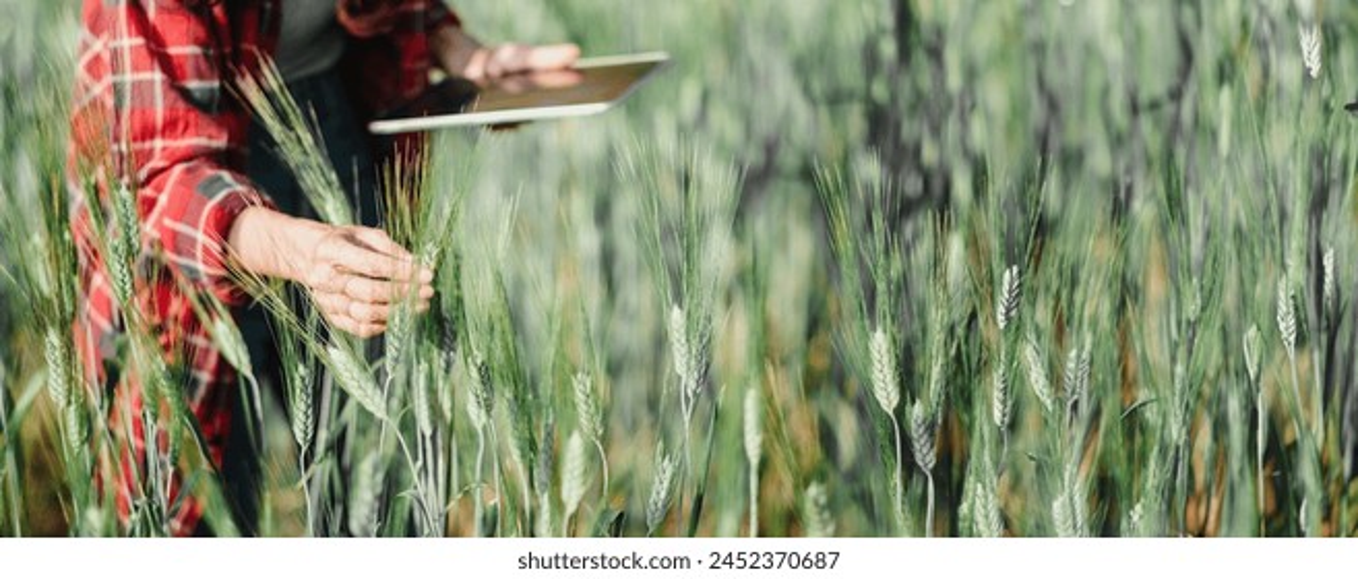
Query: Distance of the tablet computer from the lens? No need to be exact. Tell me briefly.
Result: 1.9 m from the camera.
